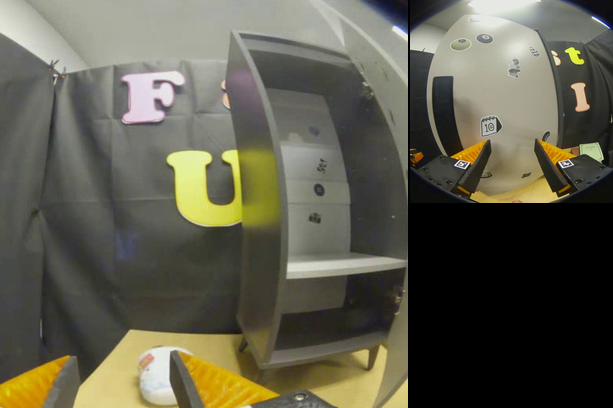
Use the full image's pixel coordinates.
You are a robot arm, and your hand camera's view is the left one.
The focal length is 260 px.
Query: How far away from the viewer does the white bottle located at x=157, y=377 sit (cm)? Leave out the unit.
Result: 38.4
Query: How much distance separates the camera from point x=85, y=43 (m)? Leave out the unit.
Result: 1.771
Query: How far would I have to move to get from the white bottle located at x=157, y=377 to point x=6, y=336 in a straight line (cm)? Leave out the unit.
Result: 55.1
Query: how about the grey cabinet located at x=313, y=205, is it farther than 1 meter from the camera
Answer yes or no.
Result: No.
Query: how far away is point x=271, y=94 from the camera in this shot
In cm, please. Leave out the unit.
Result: 79.9
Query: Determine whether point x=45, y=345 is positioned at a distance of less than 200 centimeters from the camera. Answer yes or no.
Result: Yes.
